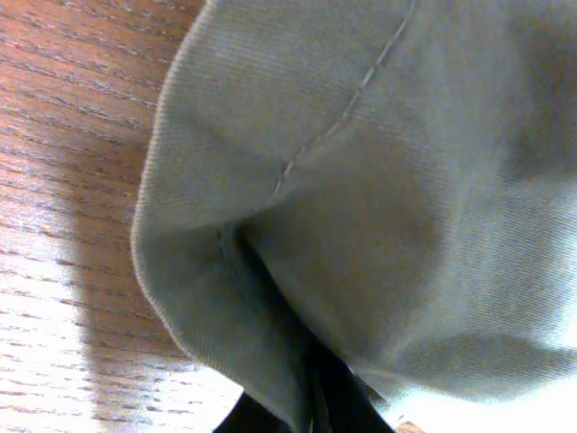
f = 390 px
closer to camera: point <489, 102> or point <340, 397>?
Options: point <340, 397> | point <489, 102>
point <340, 397>

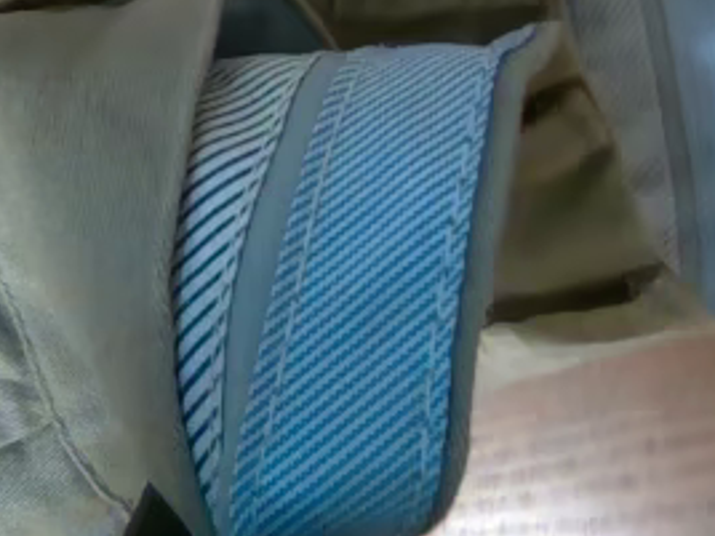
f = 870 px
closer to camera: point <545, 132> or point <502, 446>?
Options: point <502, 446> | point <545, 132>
point <545, 132>

